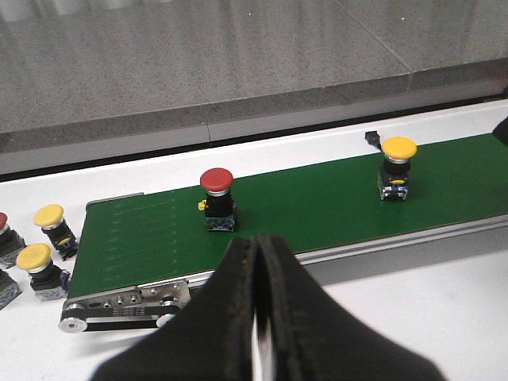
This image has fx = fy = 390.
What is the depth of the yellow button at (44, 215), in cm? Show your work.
Real span ≈ 3.7 cm
Opposite edges: (34, 215), (62, 215)
Span in the image = 62 − 34 = 28 px
Distance from the camera = focal length × real span ÷ span in the image = 390 × 3.7 ÷ 28 = 51.5 cm
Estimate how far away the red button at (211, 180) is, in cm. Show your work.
Real span ≈ 3.6 cm
Opposite edges: (200, 180), (232, 180)
Span in the image = 232 − 200 = 32 px
Distance from the camera = focal length × real span ÷ span in the image = 390 × 3.6 ÷ 32 = 43.9 cm
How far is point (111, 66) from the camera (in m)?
0.809
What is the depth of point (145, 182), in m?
0.662
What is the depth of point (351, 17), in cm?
91.8
